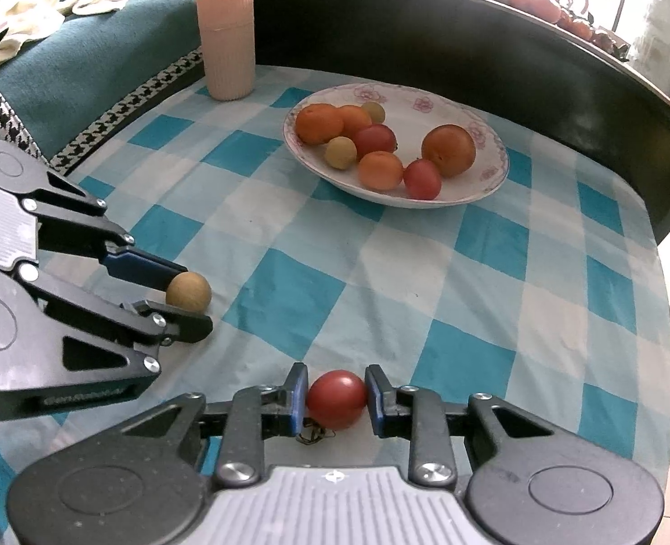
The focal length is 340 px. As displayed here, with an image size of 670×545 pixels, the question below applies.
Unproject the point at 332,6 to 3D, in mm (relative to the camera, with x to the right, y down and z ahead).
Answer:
(-3, -307, 296)

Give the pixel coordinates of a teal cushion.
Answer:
(75, 66)

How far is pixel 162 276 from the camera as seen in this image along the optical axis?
16.6cm

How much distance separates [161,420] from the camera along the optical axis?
2.89 inches

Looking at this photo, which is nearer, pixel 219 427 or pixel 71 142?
pixel 219 427

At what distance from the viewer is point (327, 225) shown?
0.741 ft

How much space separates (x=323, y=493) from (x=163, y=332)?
0.339 ft

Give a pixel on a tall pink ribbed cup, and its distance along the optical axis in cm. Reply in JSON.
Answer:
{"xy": [224, 39], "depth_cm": 26.9}

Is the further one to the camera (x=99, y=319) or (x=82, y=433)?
(x=82, y=433)

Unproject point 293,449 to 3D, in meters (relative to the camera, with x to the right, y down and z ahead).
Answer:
(-0.020, 0.083, 0.143)

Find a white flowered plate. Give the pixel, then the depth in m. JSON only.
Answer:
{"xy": [490, 183], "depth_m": 0.218}

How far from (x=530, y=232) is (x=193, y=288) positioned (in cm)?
23.9

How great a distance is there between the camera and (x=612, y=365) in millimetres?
164

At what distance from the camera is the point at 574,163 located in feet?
0.942

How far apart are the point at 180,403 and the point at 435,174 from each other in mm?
204

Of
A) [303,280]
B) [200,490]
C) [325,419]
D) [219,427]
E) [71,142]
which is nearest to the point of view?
[200,490]

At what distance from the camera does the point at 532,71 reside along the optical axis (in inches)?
10.16

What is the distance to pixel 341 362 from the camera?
0.558ft

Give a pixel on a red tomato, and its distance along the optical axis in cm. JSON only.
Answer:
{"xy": [336, 405], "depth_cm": 12.1}

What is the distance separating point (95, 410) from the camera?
143mm

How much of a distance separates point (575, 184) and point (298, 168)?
275 mm
